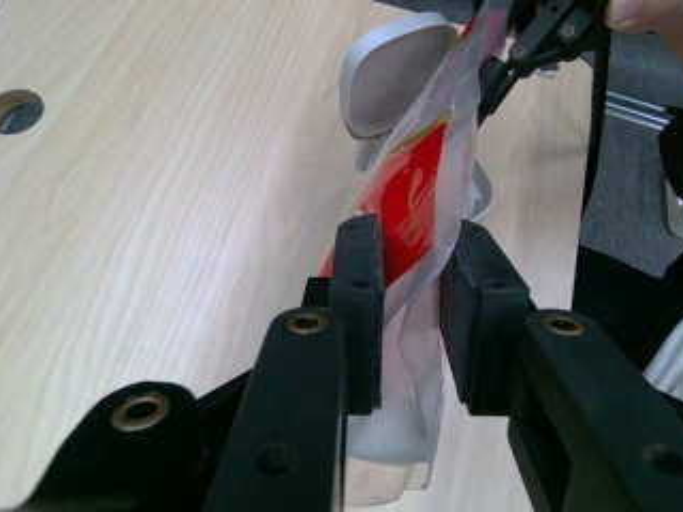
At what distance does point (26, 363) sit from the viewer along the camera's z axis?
35.1cm

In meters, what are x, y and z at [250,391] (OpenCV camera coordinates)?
(-0.012, 0.018, 0.063)

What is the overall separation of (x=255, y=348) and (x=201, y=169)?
0.549ft

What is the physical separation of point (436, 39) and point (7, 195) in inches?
14.41

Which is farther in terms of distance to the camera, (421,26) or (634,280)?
(634,280)

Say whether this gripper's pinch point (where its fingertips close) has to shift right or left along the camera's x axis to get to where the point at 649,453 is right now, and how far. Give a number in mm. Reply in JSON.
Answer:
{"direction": "right", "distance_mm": 16}

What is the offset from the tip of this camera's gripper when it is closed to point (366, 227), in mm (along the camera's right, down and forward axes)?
(-12, -9, 2)

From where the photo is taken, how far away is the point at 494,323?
0.081m

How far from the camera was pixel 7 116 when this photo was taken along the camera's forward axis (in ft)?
1.442

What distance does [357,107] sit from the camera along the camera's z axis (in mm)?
276

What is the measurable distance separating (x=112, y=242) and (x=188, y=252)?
62mm

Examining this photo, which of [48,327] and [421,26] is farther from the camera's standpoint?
[48,327]

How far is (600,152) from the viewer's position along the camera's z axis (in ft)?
3.832

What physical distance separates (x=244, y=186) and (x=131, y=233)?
3.88 inches

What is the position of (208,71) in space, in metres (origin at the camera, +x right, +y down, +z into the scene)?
(-0.128, -0.178, 0.458)

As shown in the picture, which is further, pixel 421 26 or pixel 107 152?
pixel 107 152

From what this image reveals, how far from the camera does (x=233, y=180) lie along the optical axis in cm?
41.2

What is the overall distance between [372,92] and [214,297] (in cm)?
20.1

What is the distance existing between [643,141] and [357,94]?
1.243 metres

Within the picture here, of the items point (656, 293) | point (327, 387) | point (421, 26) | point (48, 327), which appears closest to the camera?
point (327, 387)

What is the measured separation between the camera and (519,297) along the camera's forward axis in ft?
0.262

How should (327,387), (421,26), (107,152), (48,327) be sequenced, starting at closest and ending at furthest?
(327,387), (421,26), (48,327), (107,152)

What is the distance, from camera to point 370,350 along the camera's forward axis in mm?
86

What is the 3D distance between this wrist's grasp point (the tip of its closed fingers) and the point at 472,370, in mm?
32

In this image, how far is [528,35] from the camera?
9.62 inches

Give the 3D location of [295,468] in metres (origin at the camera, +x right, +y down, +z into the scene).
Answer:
(-0.005, 0.023, 0.051)

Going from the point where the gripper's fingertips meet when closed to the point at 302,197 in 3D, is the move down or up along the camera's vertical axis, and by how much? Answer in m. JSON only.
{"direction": "up", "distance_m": 0.053}
